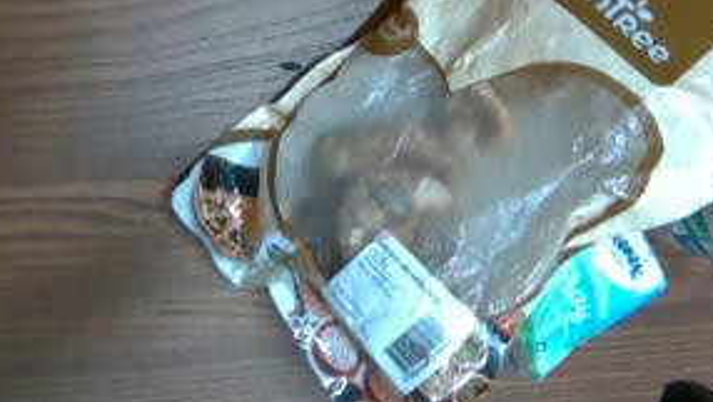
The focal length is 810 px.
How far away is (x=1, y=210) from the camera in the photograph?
311mm

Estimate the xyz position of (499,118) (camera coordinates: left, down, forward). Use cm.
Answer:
(-5.1, -3.1, 30.4)

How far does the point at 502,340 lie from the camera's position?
1.017 feet

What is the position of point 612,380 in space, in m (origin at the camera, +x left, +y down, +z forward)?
(-0.115, 0.081, 0.394)

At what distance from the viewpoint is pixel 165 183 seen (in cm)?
32.8

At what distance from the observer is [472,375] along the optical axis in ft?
1.01

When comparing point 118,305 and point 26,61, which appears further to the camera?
point 118,305

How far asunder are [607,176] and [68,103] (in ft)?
0.68

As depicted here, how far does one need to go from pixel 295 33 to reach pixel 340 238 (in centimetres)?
9.0

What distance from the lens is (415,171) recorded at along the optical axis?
1.006 feet

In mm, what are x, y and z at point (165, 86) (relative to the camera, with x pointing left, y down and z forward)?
(78, -47, 323)

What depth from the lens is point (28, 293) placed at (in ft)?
1.04

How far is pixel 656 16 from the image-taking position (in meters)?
0.30

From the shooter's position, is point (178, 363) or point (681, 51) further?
point (178, 363)

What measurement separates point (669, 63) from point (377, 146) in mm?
108

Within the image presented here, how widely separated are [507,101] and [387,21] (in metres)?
0.06

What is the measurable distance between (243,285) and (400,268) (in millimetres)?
75

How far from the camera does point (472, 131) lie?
0.30 m

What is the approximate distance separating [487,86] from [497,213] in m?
0.05

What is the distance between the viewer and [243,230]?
324 millimetres

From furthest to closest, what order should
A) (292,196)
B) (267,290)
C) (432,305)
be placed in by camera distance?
(267,290), (292,196), (432,305)

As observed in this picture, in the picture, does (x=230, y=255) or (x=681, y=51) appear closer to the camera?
(x=681, y=51)

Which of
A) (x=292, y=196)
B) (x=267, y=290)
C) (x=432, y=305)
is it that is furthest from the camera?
(x=267, y=290)
